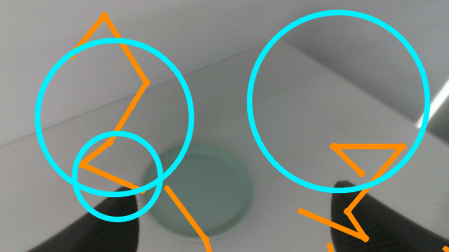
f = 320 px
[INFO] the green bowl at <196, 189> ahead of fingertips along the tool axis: 37.6 centimetres
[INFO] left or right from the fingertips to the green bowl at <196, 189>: Left
